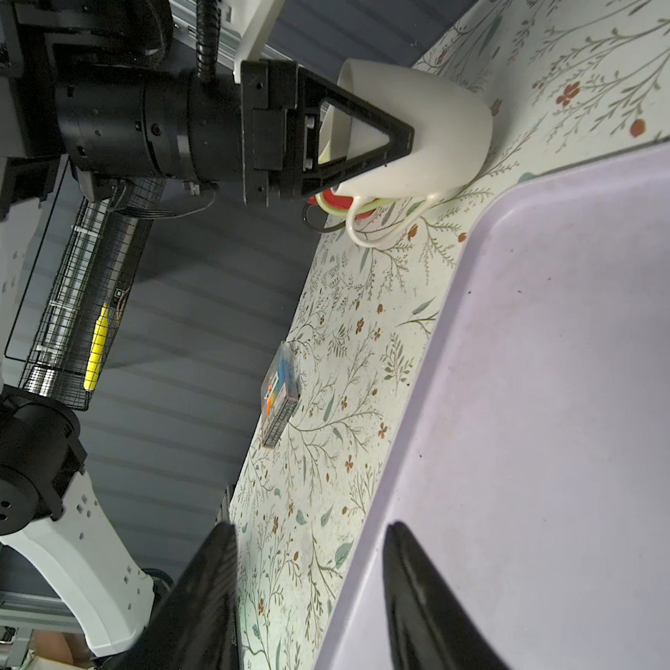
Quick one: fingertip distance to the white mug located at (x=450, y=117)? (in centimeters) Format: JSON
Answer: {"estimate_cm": 25.8}
